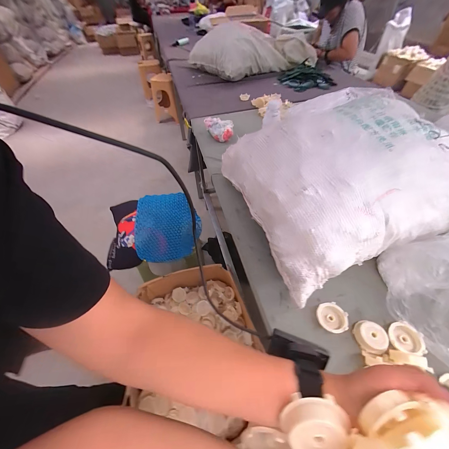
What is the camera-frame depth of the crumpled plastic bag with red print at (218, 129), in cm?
94.7
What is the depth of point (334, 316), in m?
0.41
